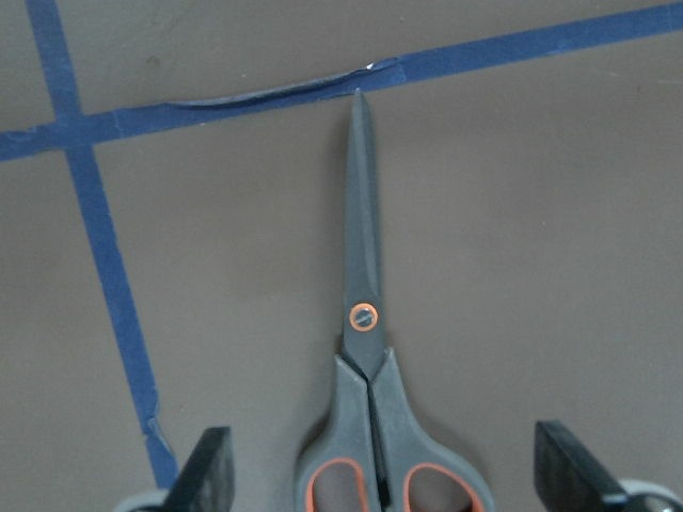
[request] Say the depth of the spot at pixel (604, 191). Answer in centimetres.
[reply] 19.6
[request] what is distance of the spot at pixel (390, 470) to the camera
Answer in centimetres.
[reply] 19.3
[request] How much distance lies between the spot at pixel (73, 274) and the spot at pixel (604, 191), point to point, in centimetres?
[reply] 20.6
